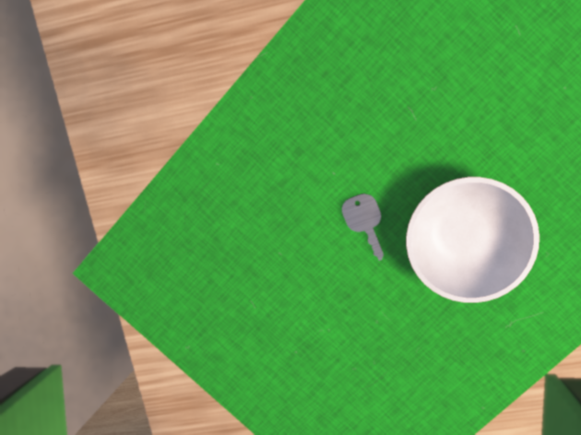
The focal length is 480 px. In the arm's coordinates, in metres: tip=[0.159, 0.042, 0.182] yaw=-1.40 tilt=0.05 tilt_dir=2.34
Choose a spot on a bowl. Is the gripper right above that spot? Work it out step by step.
Bowl: pixel (472, 240)
Where the gripper would land: (354, 187)
Offset right in the image ≈ 0.081 m
Offset up in the image ≈ -0.035 m
Image right, in the arm's axes = (cos(yaw), sin(yaw)) = (cos(-1.40), sin(-1.40)) = (0.170, -0.985)
Image up, in the arm's axes = (-sin(yaw), cos(yaw)) = (0.985, 0.170)
Move = offset right * image right + offset up * image up = 0.081 * (0.170, -0.985) + (-0.035) * (0.985, 0.170) = (-0.021, -0.086) m
Target = tip + move = (0.159, 0.042) + (-0.021, -0.086) = (0.138, -0.044) m
Distance to move = sqrt((-0.021)^2 + (-0.086)^2) = 0.089 m
Lined up (within 0.02 m)? 0.089 >= 0.02, so no
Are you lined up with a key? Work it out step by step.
Key: pixel (363, 218)
Where the gripper would land: (354, 187)
Offset right in the image ≈ 0.006 m
Offset up in the image ≈ -0.021 m
Image right, in the arm's axes = (cos(yaw), sin(yaw)) = (cos(-1.40), sin(-1.40)) = (0.170, -0.985)
Image up, in the arm's axes = (-sin(yaw), cos(yaw)) = (0.985, 0.170)
Move = offset right * image right + offset up * image up = 0.006 * (0.170, -0.985) + (-0.021) * (0.985, 0.170) = (-0.020, -0.009) m
Target = tip + move = (0.159, 0.042) + (-0.020, -0.009) = (0.139, 0.033) m
Distance to move = sqrt((-0.020)^2 + (-0.009)^2) = 0.022 m
Lined up (within 0.02 m)? 0.022 >= 0.02, so no
